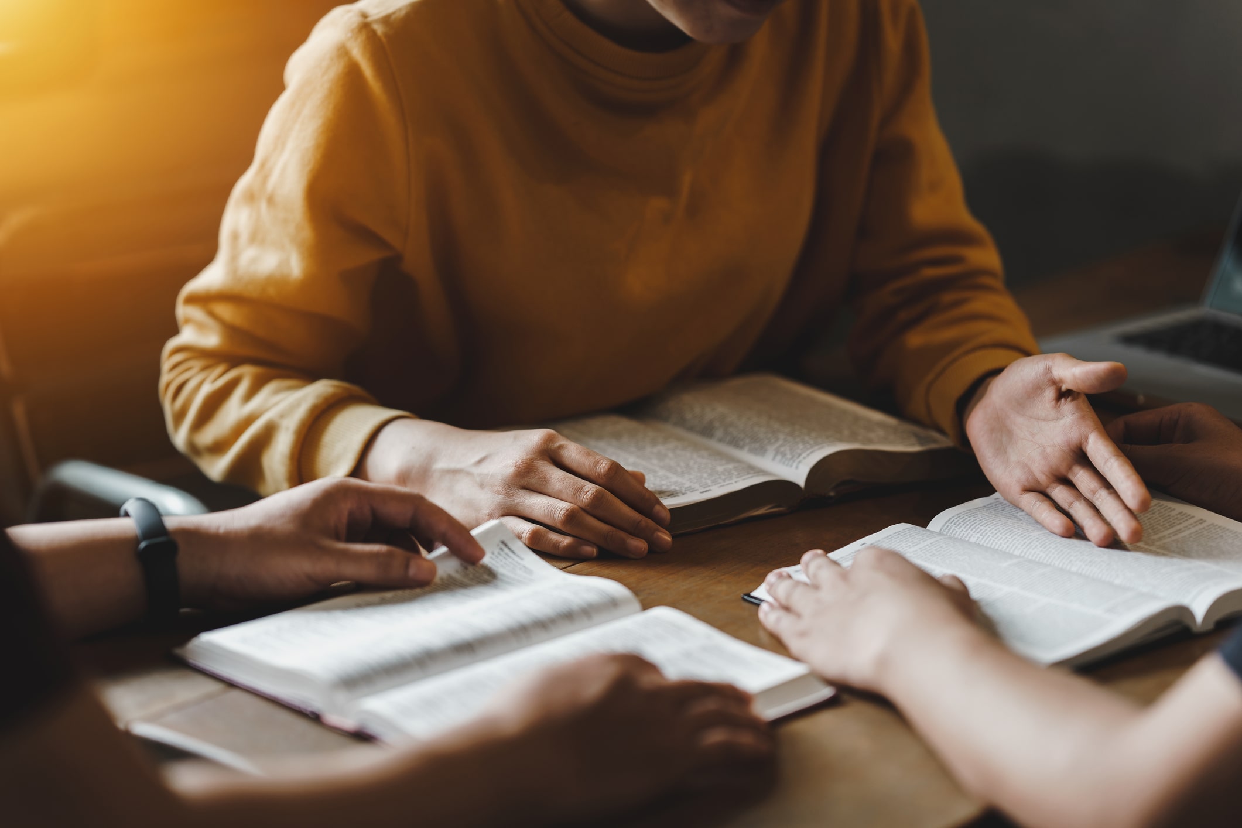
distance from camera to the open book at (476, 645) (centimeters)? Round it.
78
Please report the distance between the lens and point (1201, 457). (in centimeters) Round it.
97
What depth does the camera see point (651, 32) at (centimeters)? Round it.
111
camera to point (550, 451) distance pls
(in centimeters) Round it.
94
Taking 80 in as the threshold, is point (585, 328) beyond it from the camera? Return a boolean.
false
